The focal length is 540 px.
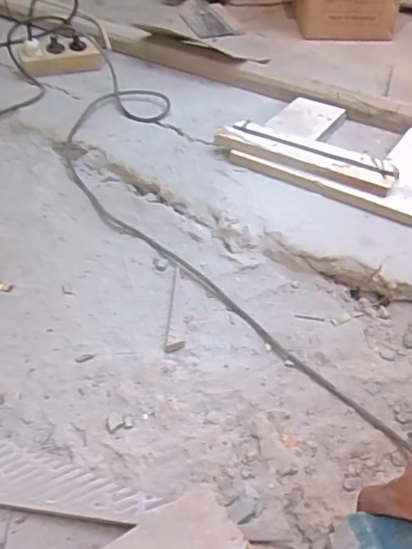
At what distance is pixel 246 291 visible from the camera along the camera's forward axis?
0.752m

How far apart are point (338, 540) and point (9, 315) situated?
0.525 metres

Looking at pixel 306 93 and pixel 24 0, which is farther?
pixel 24 0

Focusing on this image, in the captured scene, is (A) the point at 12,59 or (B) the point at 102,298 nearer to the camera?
(B) the point at 102,298

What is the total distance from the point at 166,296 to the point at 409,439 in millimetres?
358

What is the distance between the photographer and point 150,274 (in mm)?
778

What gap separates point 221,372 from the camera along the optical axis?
2.183 feet

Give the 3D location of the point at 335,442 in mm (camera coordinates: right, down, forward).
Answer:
(145, 188, 593)

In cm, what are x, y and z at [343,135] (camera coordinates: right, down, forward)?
(24.7, -24.7, 96.2)

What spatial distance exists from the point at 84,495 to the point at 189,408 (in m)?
0.143

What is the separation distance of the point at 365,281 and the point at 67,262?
1.383ft

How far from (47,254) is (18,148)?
289 mm

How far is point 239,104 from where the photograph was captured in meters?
1.071

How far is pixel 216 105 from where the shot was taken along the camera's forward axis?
1069 millimetres

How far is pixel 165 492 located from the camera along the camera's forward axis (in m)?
0.562

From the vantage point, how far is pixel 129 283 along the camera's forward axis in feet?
2.514

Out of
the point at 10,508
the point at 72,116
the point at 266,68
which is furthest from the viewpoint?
the point at 266,68

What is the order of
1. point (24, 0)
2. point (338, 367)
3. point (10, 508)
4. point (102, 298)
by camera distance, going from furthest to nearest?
point (24, 0)
point (102, 298)
point (338, 367)
point (10, 508)

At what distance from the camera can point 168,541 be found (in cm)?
45.0

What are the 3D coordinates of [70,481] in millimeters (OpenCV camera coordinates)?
(-138, 213, 566)

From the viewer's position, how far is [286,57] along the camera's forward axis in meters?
1.225

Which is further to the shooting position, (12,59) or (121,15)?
(121,15)

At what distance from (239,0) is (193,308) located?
3.979 ft
